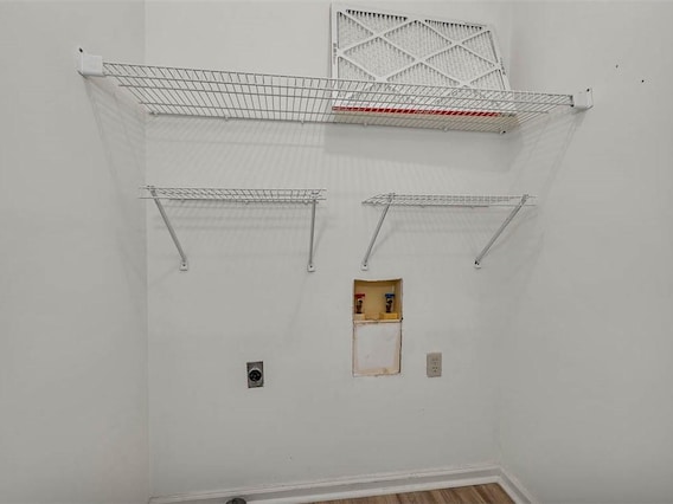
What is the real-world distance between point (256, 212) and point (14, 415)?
92cm

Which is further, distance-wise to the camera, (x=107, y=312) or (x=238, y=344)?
(x=238, y=344)

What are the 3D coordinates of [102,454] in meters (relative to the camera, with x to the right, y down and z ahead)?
(-0.71, 0.62, 1.01)

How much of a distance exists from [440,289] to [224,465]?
119cm

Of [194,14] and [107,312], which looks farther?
[194,14]

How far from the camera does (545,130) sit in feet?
4.36

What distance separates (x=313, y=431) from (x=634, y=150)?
1.52m

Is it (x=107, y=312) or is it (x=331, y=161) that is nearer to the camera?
(x=107, y=312)

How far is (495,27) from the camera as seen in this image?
150cm

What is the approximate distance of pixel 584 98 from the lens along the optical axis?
114 cm

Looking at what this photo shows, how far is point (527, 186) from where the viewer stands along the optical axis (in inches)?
56.0

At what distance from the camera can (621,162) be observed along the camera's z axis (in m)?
1.03

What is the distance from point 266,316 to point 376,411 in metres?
0.66

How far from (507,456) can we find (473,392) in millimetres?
312

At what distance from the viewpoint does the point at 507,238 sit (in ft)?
5.06

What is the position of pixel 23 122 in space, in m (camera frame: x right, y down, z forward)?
(-0.70, -0.29, 0.74)

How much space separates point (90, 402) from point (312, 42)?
150 centimetres

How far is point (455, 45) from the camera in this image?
1390mm

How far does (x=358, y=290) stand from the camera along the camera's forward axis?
151 cm

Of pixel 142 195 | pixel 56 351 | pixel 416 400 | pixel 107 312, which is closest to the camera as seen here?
pixel 56 351

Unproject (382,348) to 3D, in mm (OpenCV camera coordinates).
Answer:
(202, 430, 1505)

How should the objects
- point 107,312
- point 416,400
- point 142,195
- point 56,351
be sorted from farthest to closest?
1. point 416,400
2. point 142,195
3. point 107,312
4. point 56,351

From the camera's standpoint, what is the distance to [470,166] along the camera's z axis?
60.1 inches
